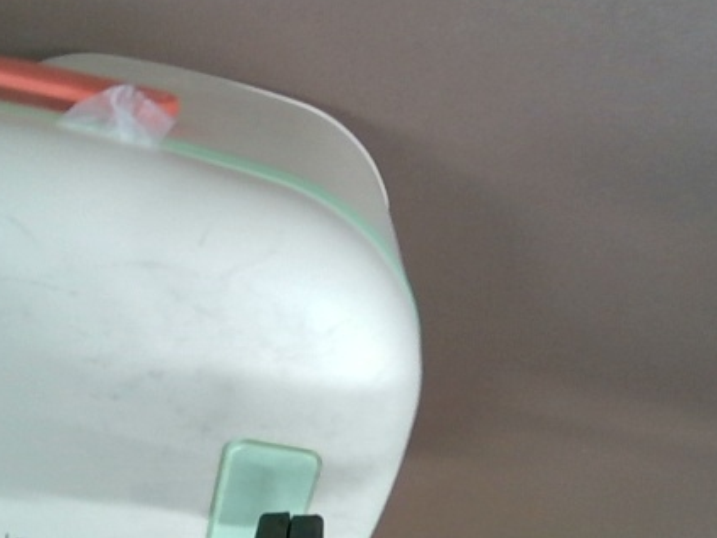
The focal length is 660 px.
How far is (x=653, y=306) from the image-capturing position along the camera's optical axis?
1.167 ft

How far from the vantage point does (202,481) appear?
17.3 cm

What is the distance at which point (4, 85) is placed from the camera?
0.553ft

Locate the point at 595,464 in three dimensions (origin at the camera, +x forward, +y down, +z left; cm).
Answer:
(39.9, 12.1, -14.6)

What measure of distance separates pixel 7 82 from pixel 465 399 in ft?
0.952

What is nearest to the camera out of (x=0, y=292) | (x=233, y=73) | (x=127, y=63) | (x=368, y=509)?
(x=0, y=292)

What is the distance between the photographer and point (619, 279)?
1.147ft

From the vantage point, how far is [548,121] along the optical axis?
12.46 inches

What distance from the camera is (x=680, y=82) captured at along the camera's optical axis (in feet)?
1.015

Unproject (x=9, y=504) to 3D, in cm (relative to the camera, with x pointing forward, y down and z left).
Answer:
(17.6, 6.6, 9.8)

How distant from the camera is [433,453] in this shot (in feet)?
1.301

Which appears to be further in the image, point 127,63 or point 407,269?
point 407,269

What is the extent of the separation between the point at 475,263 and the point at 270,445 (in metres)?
0.201

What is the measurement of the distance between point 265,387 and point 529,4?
0.724ft

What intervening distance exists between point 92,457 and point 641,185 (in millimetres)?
280

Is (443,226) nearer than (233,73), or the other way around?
(233,73)

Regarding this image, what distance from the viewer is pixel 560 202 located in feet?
1.091

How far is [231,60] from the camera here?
304 millimetres

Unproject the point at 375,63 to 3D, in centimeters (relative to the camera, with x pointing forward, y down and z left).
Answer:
(30.5, -9.4, -0.8)

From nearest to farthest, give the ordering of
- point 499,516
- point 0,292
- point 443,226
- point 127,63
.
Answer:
point 0,292, point 127,63, point 443,226, point 499,516

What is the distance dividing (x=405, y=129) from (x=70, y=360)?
0.672 feet

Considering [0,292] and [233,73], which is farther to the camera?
[233,73]

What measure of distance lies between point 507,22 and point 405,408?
0.198 meters
